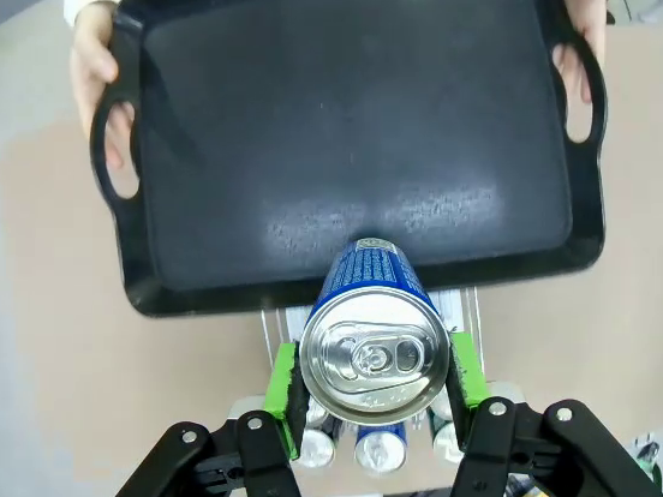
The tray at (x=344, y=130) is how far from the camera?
13.1 in
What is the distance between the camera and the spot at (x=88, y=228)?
22.3 in
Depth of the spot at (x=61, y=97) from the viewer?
58.6 in
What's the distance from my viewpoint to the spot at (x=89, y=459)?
23.5 in
